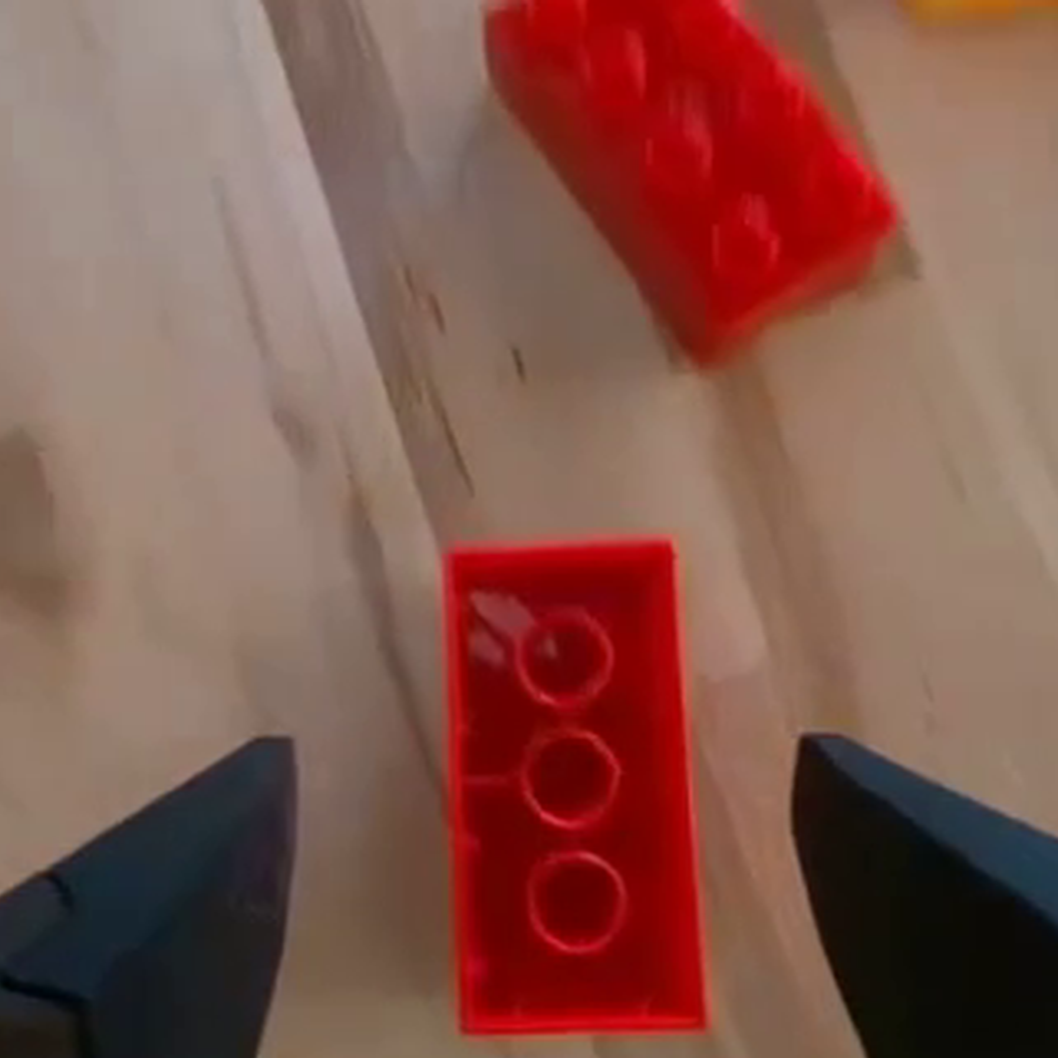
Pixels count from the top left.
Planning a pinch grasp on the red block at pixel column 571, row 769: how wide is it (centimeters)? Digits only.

3.1

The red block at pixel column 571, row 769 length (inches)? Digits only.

2.5

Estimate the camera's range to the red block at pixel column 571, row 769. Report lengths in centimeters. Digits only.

14.3

